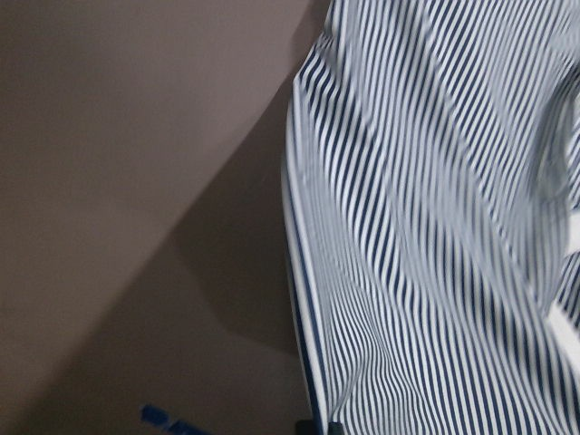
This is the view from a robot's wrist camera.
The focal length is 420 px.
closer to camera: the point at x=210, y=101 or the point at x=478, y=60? The point at x=210, y=101 is nearer the lens.
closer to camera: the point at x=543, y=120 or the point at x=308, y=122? The point at x=308, y=122 is nearer the lens.
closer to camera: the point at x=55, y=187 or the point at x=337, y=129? The point at x=55, y=187 is nearer the lens.
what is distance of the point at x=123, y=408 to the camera The point at x=123, y=408 sits about 25.8 centimeters away.
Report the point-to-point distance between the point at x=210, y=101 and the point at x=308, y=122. About 6.6 centimeters apart.
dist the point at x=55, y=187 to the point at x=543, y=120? My estimate is 35.2 centimeters.
